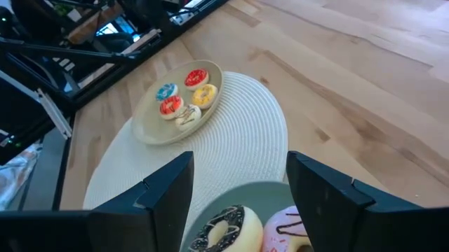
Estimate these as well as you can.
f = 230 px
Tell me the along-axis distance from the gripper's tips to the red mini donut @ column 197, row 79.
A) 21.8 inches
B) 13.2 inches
B
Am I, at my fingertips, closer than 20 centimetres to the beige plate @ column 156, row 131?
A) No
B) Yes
A
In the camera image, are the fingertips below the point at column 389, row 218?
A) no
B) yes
A
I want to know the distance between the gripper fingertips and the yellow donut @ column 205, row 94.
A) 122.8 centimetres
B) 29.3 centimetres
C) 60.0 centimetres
B
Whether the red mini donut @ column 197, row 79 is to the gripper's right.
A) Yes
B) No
B
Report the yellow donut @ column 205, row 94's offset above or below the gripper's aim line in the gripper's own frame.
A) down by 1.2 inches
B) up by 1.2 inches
A
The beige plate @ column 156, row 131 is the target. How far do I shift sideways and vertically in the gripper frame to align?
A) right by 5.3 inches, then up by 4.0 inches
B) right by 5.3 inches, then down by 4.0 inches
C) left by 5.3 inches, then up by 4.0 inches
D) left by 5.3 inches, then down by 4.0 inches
D
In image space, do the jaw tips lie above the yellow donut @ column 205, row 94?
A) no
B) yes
A
